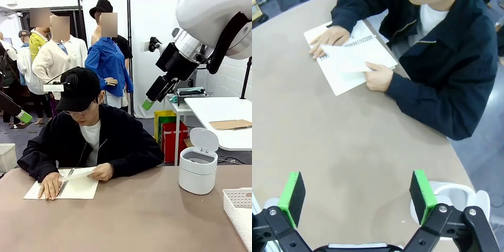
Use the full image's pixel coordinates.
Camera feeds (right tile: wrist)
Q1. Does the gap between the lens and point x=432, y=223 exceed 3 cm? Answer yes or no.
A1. Yes.

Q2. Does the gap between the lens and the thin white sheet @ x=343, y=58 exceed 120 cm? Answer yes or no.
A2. No.

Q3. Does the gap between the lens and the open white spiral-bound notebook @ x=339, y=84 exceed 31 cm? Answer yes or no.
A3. Yes.

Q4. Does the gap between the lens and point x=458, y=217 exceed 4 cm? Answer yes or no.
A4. Yes.

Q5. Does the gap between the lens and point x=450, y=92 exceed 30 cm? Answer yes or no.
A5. Yes.

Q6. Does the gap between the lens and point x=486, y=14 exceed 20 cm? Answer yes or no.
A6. Yes.

